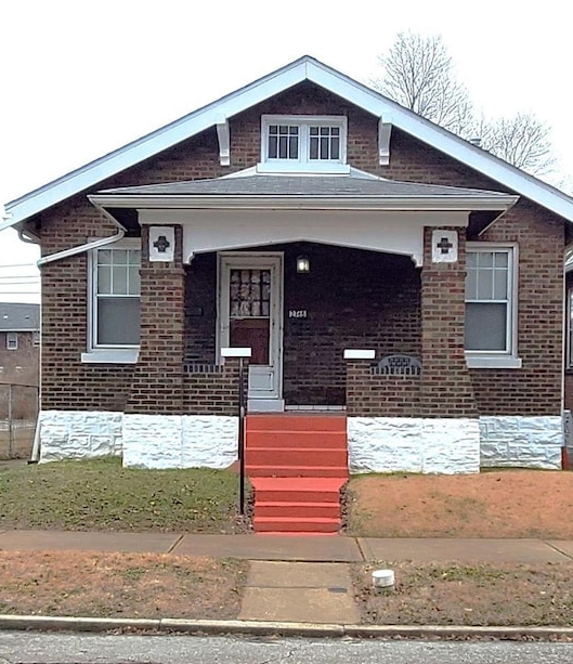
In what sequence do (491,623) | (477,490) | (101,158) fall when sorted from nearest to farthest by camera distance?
(491,623) → (477,490) → (101,158)

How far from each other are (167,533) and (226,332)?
194 inches

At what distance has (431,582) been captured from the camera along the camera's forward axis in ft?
23.8

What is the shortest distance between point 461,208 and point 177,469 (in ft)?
16.4

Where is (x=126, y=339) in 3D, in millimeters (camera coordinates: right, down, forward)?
(-2420, 116, 13218)

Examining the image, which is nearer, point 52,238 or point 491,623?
point 491,623

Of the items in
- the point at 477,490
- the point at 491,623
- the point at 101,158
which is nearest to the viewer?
the point at 491,623

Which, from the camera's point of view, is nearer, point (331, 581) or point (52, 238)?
point (331, 581)

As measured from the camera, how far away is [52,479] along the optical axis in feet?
35.2

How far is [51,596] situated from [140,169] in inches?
316

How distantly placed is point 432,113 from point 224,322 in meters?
24.8

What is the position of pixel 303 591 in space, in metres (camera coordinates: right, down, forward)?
(0.14, 2.17, 7.21)

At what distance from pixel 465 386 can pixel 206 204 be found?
13.6ft

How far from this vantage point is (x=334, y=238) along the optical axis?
11714 millimetres

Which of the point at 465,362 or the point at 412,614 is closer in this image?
the point at 412,614

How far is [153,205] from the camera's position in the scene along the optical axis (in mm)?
11358

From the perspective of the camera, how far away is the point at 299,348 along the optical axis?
44.9 feet

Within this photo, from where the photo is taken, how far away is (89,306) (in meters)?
13.2

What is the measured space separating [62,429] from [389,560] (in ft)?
20.8

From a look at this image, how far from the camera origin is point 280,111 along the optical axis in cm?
1364

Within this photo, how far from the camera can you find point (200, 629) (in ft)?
20.9

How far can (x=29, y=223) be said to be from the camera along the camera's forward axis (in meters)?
13.6

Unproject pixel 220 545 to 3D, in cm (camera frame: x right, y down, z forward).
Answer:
(-67, 216, 877)
